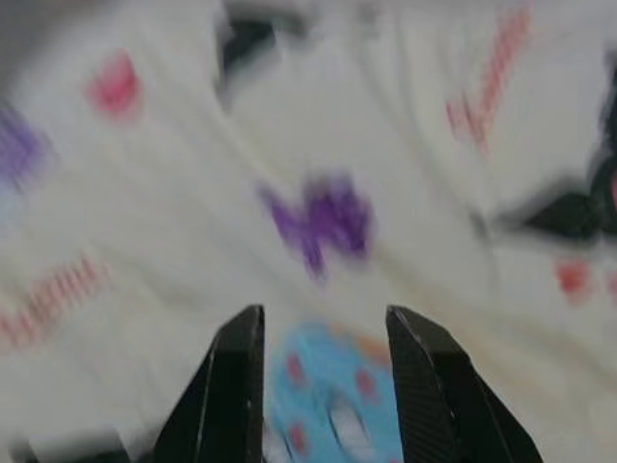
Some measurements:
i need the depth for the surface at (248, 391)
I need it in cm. Approximately 8.0 centimeters
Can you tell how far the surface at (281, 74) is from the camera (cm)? Approximately 55.4 centimeters
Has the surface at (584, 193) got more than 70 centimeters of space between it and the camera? No
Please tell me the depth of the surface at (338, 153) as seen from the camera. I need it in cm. Approximately 49.3 centimeters
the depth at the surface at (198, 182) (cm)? Approximately 49.1 centimeters
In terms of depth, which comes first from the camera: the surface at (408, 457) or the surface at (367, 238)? The surface at (408, 457)
